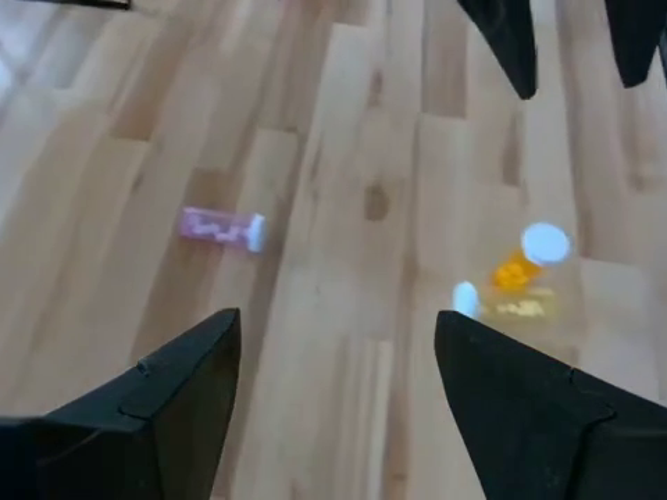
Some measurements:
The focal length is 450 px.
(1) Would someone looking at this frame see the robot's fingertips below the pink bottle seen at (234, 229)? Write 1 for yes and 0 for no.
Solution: 1.
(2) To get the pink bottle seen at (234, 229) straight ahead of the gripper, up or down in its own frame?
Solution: Down.
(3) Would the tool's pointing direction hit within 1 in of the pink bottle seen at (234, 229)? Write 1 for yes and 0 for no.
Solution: 0
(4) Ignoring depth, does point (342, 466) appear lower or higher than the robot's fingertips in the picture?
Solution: Lower.
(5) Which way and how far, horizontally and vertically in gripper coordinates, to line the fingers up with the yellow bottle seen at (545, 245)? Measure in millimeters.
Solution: Right: 136 mm / down: 33 mm.
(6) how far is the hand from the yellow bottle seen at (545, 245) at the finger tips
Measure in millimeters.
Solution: 217 mm.
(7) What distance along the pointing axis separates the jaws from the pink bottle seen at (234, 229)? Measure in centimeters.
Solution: 23.1 cm.
